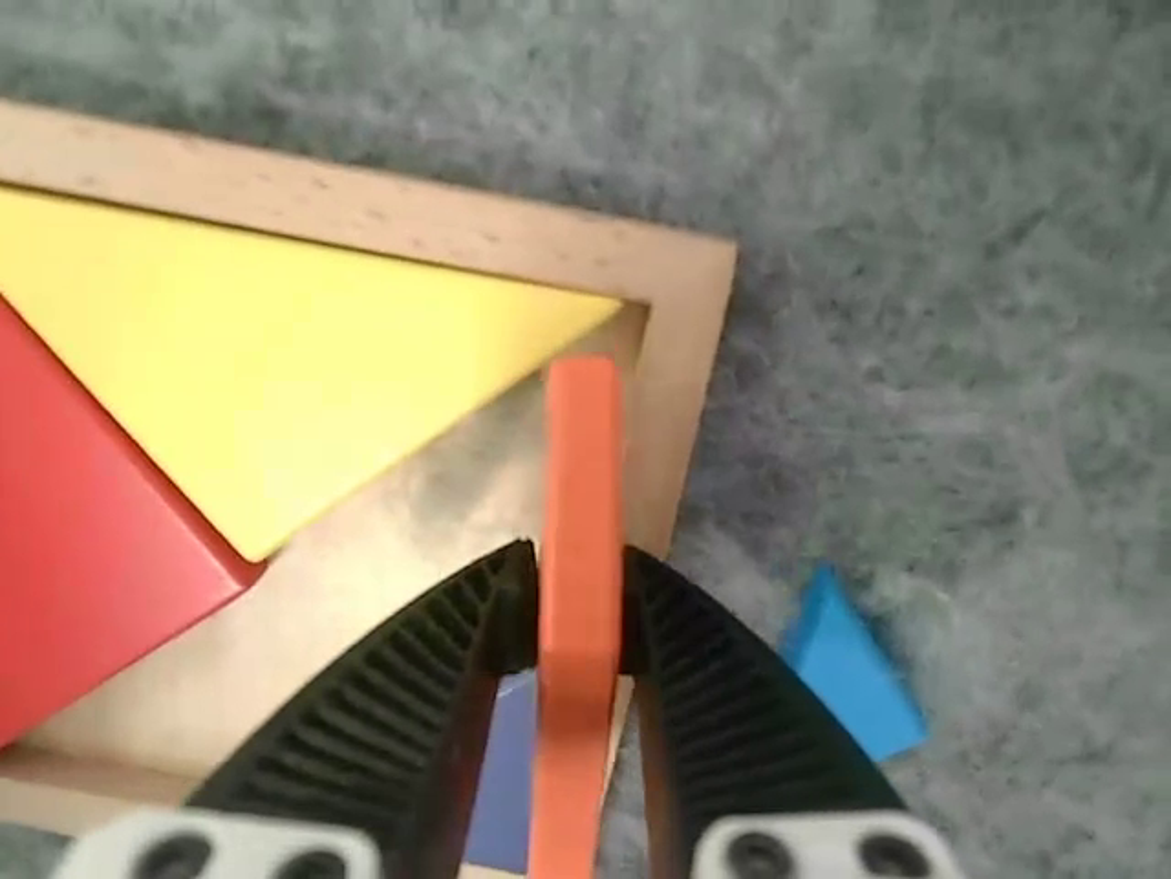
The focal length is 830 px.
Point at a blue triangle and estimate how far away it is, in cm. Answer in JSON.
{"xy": [846, 669], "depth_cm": 13.2}
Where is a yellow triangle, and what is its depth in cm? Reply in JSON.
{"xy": [295, 376], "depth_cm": 12.0}
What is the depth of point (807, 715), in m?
0.09
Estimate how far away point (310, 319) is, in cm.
11.7
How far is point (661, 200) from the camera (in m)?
0.12
